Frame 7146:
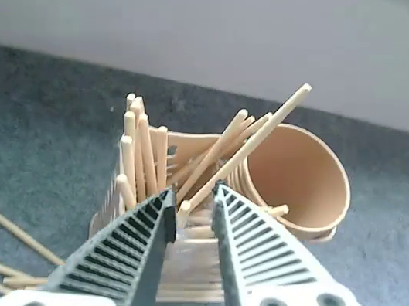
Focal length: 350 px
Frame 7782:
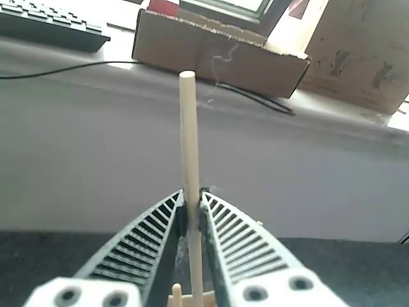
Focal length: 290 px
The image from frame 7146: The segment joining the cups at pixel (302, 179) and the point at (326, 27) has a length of 23.8 centimeters.
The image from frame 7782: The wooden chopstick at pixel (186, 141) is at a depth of 12.0 centimeters.
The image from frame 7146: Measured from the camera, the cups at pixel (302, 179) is 26.1 centimeters away.
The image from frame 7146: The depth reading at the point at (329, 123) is 53.2 centimeters.
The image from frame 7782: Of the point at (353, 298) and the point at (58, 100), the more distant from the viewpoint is the point at (353, 298).
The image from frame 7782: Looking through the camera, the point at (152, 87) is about 30.0 centimeters away.
